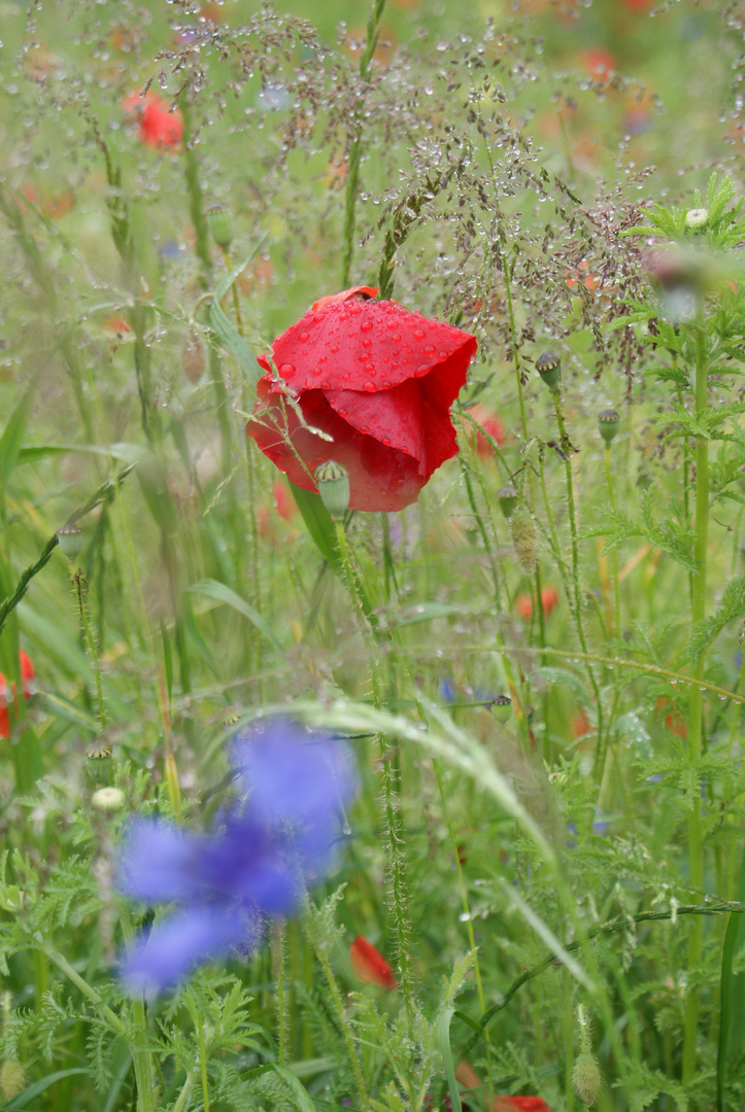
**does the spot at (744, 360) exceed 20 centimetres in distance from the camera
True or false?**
True

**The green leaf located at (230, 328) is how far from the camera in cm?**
43.9 centimetres

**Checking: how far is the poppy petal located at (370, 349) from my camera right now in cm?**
39.2 centimetres

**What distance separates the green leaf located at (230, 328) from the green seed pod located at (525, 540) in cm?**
10.7 centimetres

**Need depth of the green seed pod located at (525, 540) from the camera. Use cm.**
42.8 centimetres

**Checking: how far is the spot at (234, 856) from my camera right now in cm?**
36.4 centimetres

